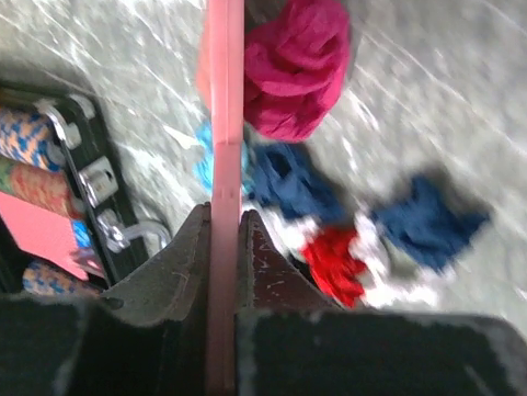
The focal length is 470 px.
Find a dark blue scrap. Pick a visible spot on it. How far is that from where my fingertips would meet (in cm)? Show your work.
Where the fingertips would meet: at (232, 219), depth ≈ 14.9 cm
Dark blue scrap: at (422, 227), depth ≈ 21.2 cm
Ahead = object depth − fingertip depth = 21.2 − 14.9 = 6.3 cm
Right of the fingertips ≈ 8.2 cm
Down from the fingertips ≈ 1.1 cm
Distance = √(ahead² + right² + down²) = √(6.3² + 8.2² + 1.1²) = 10.4 cm
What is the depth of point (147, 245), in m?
0.399
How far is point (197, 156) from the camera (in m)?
0.303
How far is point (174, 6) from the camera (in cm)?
24.8
